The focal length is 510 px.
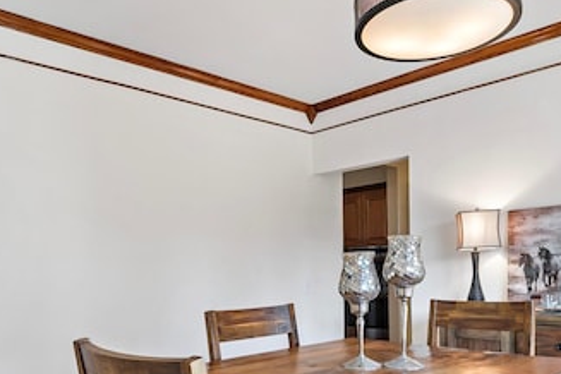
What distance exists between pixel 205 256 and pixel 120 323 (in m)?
0.74

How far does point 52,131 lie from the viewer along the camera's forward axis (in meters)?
2.79

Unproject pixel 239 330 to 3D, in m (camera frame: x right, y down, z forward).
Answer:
(-0.17, 0.58, 1.99)

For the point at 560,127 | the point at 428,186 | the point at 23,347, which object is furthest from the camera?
the point at 428,186

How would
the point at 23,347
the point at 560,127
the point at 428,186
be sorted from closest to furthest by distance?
the point at 23,347 < the point at 560,127 < the point at 428,186

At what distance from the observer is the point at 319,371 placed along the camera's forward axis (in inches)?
57.4

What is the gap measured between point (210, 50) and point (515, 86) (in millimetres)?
1829

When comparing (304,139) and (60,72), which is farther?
(304,139)

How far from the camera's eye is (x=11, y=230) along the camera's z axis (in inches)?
101

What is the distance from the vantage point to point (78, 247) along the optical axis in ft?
9.16

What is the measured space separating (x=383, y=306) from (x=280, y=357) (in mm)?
3287

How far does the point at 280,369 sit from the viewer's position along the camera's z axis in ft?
4.89

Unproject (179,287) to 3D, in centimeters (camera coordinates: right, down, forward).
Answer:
(-66, 65, 323)

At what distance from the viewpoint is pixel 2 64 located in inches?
105

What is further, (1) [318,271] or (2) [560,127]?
(1) [318,271]

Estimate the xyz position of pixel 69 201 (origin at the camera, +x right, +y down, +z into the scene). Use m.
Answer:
(-1.17, 0.09, 2.80)

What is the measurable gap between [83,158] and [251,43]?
1180mm

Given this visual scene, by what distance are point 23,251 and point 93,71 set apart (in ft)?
3.62

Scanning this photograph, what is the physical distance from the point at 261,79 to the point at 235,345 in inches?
73.6

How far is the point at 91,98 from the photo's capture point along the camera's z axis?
2982mm

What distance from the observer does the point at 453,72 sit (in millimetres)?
3465

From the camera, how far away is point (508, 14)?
5.17 ft

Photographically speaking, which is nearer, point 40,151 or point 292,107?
point 40,151
